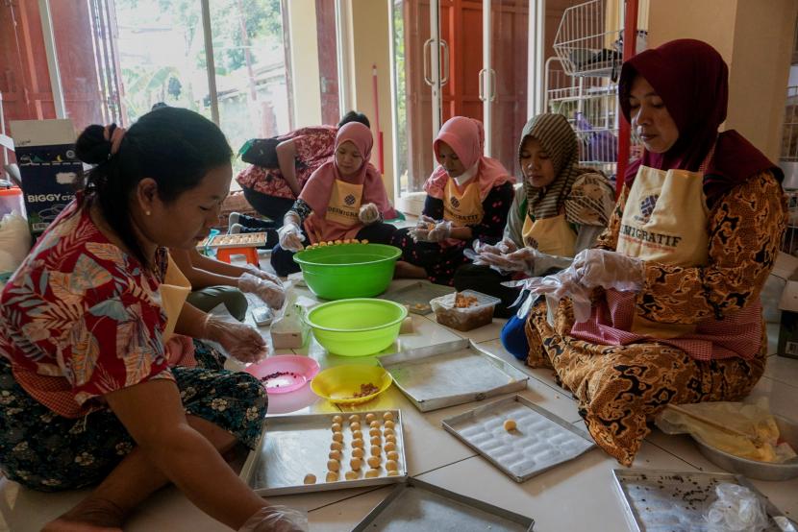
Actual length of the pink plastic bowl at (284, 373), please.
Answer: I'd put the pink plastic bowl at (284, 373) at 21cm.
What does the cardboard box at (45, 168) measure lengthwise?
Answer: I'd say 40cm.
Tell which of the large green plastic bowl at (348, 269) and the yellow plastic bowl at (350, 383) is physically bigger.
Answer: I'd go with the large green plastic bowl.
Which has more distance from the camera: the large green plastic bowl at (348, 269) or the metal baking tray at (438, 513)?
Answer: The large green plastic bowl is the farther one.
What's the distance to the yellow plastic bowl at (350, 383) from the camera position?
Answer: The yellow plastic bowl at (350, 383) sits about 192cm away.
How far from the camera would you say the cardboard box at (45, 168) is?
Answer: Approximately 251cm.
